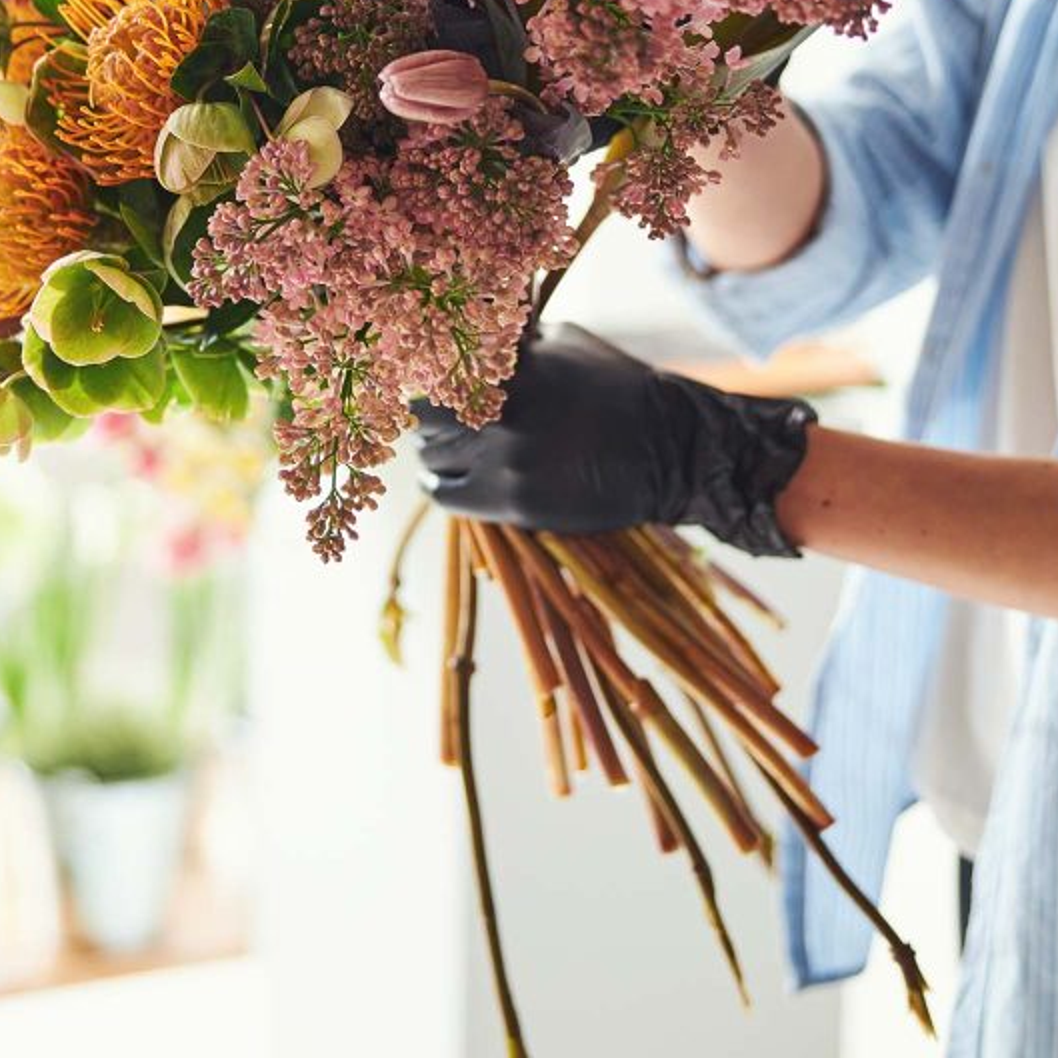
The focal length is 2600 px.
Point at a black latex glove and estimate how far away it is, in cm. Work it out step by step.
Pixel: (619, 449)
Edge pixels: (423, 433), (803, 461)
Span in the image = sqrt((803 - 423)^2 + (461 - 433)^2) = 381 px
Real span ≈ 15.2 cm
Depth = focal length * real span / span in the image = 2600 * 15.2 / 381 = 103.7 cm
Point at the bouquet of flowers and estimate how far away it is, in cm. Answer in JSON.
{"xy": [351, 71], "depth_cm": 84.0}
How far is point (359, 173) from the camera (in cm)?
83.1
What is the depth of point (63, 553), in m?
1.916
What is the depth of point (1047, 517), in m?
0.995
